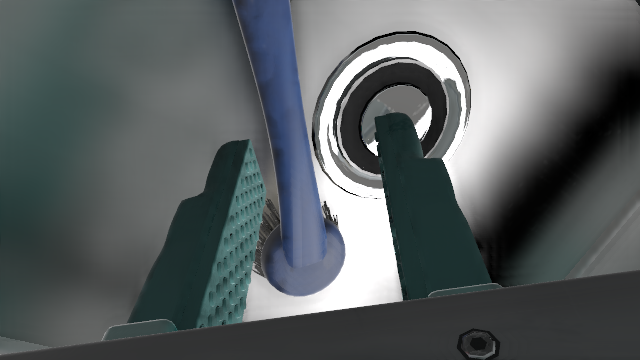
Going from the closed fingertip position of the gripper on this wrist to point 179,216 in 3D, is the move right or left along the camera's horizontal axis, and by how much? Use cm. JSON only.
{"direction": "left", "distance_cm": 3.3}

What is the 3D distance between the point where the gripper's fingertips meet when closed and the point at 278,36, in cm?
6.3

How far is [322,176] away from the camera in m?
0.26

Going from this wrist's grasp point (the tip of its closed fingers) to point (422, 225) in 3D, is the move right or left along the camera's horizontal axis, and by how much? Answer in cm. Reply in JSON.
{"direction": "right", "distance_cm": 2.1}

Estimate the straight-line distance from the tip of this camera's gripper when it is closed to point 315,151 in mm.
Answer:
99

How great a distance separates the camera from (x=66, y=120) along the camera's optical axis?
20.7 centimetres

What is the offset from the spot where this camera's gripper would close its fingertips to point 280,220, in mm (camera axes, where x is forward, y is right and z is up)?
(71, -17, -26)

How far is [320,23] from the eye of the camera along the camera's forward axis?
0.736 ft

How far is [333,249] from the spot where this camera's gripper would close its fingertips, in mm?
96

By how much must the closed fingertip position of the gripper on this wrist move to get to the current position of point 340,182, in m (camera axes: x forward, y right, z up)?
(0.111, 0.012, -0.009)

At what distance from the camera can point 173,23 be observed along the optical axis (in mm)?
204

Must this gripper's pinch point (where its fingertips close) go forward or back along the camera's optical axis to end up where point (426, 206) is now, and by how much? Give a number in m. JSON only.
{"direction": "back", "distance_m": 0.050}

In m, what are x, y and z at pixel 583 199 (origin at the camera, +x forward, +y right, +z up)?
(0.337, 0.178, -0.013)

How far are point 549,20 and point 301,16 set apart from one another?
0.453ft

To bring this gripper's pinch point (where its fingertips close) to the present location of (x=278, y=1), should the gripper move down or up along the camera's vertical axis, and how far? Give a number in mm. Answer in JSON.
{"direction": "up", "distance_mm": 60}

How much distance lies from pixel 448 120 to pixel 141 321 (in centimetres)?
21.5

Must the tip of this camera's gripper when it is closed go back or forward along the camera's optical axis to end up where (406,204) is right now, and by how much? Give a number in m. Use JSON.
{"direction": "back", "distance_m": 0.047}

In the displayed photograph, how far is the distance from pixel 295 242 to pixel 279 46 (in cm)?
8.7

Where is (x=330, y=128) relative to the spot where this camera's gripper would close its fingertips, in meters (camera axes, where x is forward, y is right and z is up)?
(0.095, 0.006, 0.018)

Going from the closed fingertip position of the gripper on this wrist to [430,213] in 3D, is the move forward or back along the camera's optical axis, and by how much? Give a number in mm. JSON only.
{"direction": "back", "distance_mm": 52}
